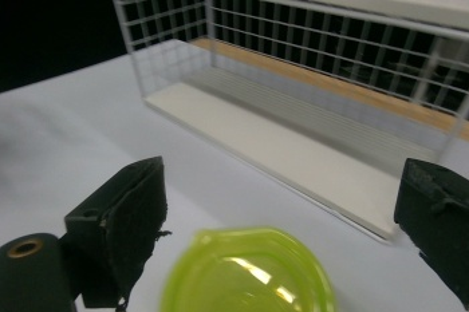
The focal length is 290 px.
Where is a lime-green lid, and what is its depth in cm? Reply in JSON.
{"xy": [249, 277], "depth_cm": 19.1}
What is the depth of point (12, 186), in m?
0.329
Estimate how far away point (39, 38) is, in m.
0.539
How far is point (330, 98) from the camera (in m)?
0.455
